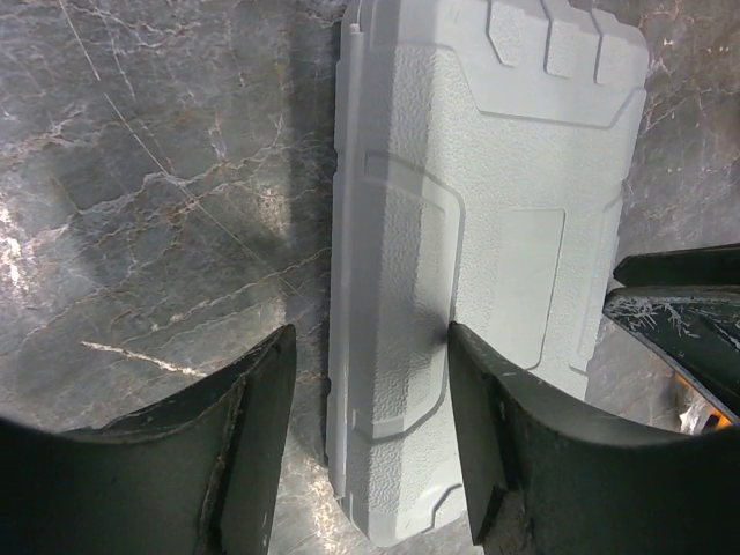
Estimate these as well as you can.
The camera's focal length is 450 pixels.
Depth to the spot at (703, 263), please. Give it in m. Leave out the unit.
0.200

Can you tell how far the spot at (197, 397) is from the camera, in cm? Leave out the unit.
8.8

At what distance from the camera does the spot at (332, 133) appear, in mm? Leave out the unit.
162

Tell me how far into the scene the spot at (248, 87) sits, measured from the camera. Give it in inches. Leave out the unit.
5.6

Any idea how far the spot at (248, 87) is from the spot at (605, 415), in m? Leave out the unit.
0.134

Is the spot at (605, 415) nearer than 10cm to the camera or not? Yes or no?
Yes

